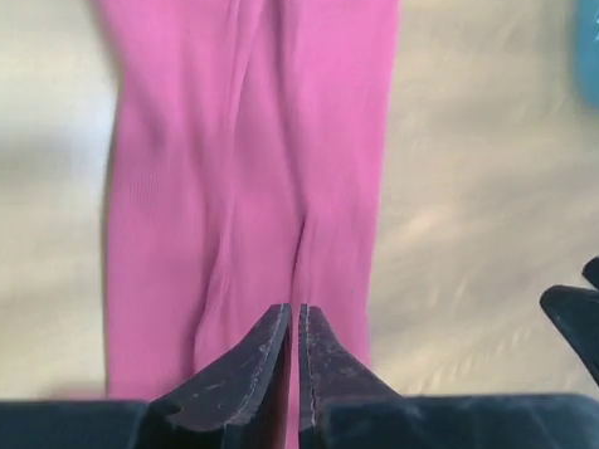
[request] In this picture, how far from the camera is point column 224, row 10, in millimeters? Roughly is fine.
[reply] Approximately 272 mm.
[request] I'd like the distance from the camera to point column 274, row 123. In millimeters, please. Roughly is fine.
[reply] Close to 293 mm.
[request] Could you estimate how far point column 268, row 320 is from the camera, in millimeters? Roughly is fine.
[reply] It's roughly 124 mm from the lens.
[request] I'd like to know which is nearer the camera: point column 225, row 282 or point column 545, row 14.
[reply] Point column 225, row 282 is closer to the camera.
